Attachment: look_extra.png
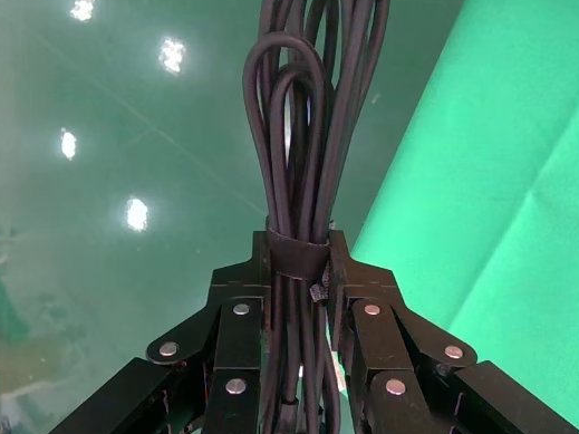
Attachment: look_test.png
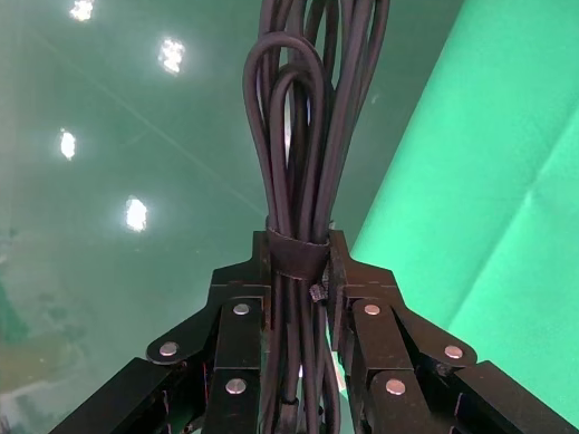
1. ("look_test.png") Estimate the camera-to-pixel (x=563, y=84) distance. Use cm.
approximately 33.9 centimeters
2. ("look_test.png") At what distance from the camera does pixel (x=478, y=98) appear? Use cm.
approximately 37.4 centimeters
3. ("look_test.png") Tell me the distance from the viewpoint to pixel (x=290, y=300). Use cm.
approximately 15.4 centimeters
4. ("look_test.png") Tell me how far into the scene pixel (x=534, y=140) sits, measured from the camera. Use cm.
approximately 35.5 centimeters
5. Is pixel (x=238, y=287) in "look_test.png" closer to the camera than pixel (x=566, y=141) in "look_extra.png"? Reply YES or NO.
YES
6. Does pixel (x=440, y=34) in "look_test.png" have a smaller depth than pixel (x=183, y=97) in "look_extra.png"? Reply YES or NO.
YES
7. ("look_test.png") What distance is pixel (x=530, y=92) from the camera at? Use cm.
approximately 35.2 centimeters
